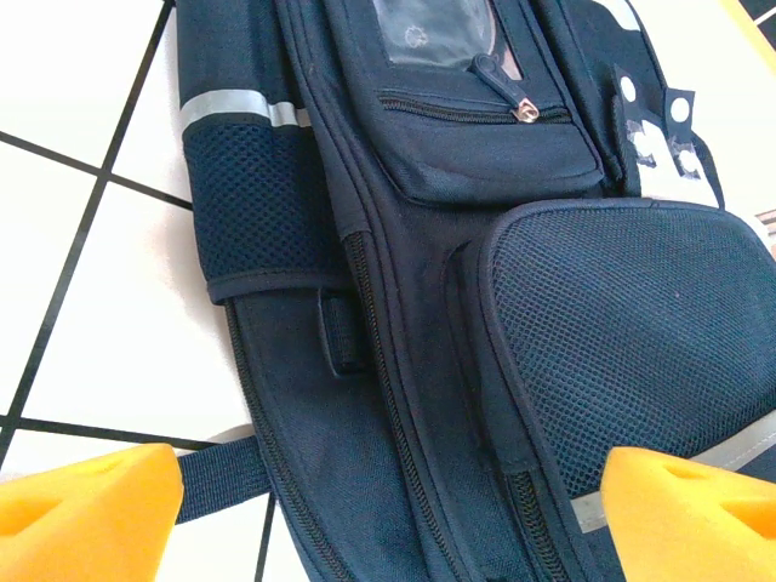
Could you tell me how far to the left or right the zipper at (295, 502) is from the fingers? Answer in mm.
35 mm left, roughly.

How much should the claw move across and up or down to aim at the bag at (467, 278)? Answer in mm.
Just 25 mm right and 8 mm up.

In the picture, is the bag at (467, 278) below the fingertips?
No.

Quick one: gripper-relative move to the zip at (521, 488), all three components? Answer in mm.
You'd move 39 mm right, 41 mm down and 32 mm forward.

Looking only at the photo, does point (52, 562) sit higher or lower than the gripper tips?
In the photo, point (52, 562) appears lower than the gripper tips.

